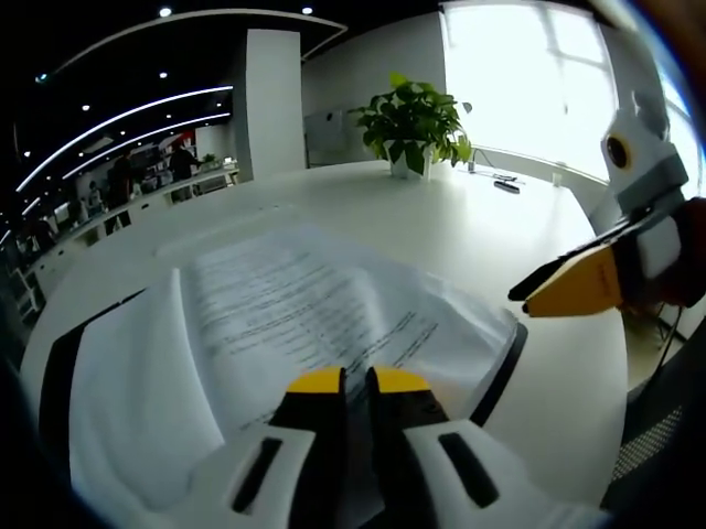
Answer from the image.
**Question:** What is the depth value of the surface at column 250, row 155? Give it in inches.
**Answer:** 88.9 inches.

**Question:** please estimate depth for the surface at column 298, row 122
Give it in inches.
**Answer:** 97.4 inches.

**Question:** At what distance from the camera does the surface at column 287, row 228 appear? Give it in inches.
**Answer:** 12.7 inches.

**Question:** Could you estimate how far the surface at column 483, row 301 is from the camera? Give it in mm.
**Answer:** 176 millimeters.

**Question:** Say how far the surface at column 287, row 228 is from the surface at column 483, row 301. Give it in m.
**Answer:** 0.268 meters.

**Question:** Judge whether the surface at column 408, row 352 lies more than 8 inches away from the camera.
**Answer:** Nope.

